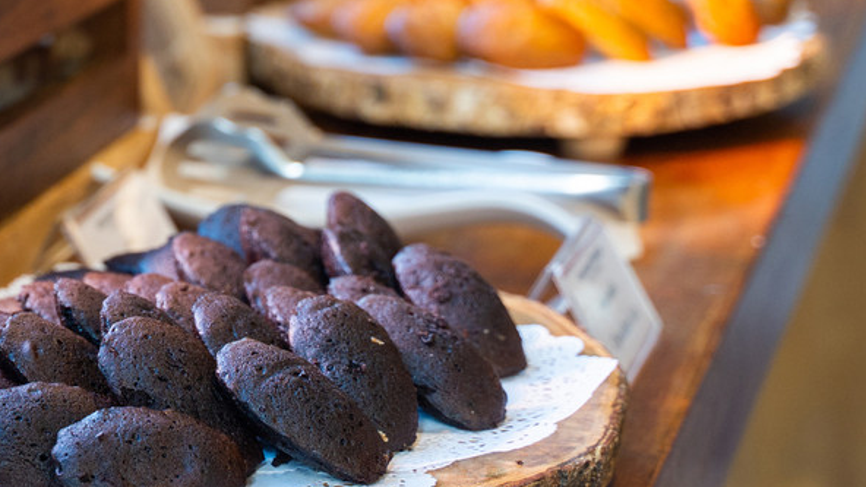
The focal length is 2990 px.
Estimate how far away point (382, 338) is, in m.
1.29
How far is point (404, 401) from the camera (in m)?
1.27
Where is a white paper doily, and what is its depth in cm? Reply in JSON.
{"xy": [300, 481], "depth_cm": 125.1}
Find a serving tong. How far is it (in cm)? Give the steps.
Location: (392, 160)
Edge pixels: (167, 127), (647, 196)
Size in the image = √((647 - 167)² + (196 - 127)²) = 485 px
Actual size ≈ 28.6 cm
Distance from the camera = focal length · actual size / size in the image = 2990 · 28.6 / 485 = 176.3 cm
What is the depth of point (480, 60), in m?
1.94
